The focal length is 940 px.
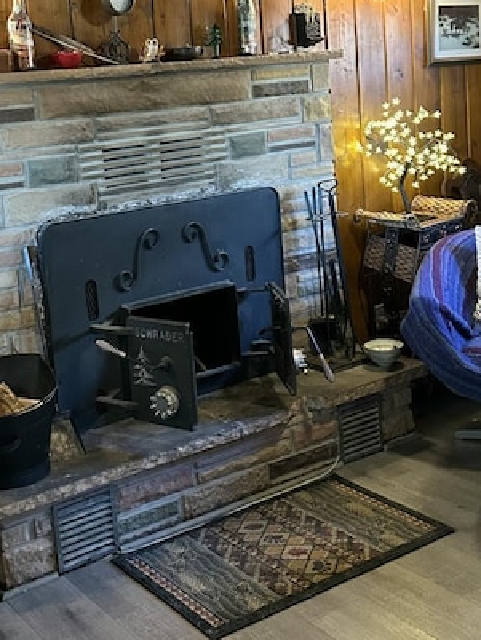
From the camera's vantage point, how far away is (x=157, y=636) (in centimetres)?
274

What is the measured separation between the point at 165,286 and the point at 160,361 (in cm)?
37

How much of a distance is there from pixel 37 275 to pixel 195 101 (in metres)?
0.92

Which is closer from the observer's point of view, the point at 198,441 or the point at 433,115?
the point at 198,441

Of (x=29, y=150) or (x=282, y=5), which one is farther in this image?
(x=282, y=5)

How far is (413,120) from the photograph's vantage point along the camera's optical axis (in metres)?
4.41

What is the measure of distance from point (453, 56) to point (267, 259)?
1.56 m

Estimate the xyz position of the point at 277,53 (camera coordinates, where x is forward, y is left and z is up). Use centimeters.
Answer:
(376, -15, 109)

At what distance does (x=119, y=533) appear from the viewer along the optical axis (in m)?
3.18

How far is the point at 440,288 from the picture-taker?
145 inches

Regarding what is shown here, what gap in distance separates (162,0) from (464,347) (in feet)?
5.78

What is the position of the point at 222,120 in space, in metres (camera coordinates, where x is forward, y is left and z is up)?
(3.62, 0.07, 0.78)

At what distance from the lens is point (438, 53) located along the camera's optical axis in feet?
14.6

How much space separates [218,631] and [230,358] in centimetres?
121

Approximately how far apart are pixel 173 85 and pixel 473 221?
1646mm

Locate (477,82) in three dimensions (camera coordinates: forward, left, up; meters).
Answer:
(4.65, -1.18, 1.19)

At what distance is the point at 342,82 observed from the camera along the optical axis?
13.7ft

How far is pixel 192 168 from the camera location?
3.57 m

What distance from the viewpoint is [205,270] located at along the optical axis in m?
3.63

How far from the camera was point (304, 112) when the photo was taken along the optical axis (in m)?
3.86
